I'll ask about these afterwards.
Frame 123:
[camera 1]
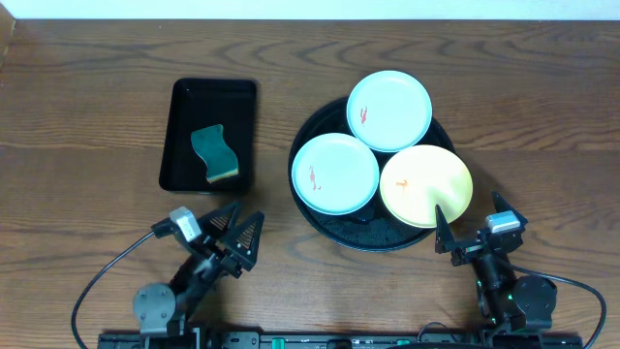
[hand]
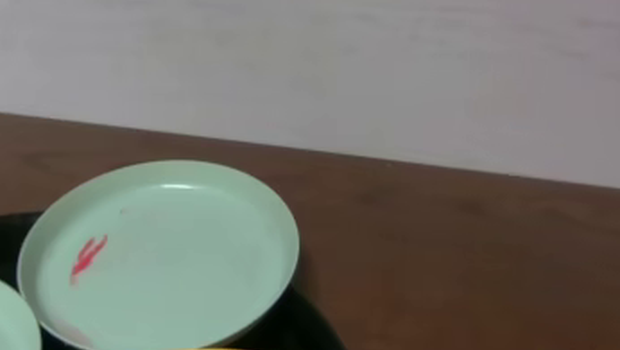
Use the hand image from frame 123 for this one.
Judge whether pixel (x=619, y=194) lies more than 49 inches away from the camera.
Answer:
No.
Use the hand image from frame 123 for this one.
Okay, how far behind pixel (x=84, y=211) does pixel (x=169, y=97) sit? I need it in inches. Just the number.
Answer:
8.2
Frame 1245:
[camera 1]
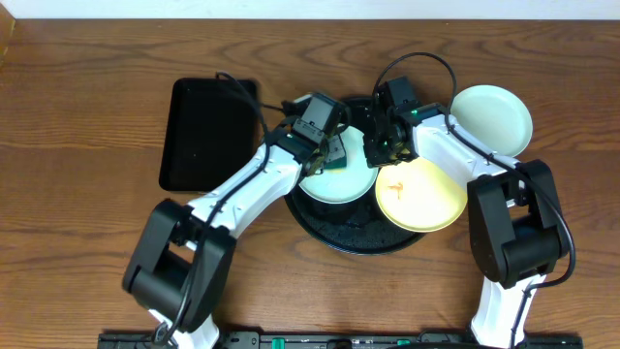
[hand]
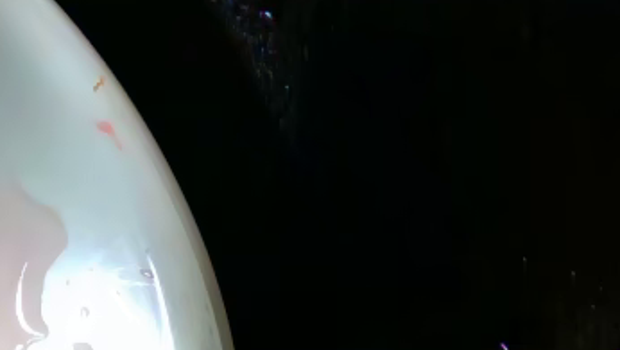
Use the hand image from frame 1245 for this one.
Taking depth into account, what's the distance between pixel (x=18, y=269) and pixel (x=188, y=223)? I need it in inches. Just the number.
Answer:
1.4
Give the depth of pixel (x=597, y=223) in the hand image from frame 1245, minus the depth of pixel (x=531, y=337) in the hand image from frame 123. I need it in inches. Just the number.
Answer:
-11.3
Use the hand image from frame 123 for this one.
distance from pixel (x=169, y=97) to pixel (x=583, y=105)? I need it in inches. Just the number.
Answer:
15.6
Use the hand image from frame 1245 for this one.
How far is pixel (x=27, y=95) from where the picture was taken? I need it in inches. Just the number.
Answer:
3.5
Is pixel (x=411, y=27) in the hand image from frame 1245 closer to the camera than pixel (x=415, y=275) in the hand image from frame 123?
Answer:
Yes.
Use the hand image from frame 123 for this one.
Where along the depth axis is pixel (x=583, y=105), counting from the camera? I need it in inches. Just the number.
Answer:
22.7
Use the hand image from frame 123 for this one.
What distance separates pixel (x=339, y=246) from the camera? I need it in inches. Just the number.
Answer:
17.9
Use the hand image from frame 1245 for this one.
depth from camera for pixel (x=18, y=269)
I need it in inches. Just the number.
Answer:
3.8
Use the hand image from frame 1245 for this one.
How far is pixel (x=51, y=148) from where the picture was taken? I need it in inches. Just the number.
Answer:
3.6
